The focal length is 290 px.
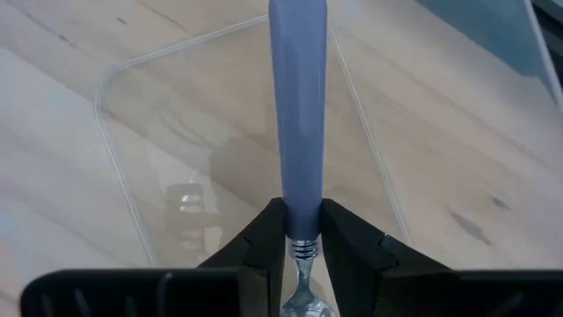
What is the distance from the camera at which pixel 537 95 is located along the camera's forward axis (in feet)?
0.501

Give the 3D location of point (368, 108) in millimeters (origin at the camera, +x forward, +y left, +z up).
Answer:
(146, -45, 26)

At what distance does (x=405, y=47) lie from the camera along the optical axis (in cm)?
14.9

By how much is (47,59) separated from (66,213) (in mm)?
74

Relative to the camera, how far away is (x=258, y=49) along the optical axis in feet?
0.470

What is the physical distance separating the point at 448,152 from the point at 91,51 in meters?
0.186

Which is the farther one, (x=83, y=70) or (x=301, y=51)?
(x=83, y=70)

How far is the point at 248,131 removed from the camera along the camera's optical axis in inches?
5.57

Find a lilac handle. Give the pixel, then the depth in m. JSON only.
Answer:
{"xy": [297, 105], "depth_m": 0.082}

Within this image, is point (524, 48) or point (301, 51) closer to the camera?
point (301, 51)

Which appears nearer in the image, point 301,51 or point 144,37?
point 301,51

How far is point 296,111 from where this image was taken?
8.3 centimetres

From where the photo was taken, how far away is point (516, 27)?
153mm

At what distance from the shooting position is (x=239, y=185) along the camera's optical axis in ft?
0.461

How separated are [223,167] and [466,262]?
135mm

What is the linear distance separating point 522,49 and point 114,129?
0.708 ft

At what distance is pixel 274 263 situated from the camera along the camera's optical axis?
0.070m

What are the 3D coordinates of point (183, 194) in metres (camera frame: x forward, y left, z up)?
(0.138, 0.047, -0.017)

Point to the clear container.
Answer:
[123,176]
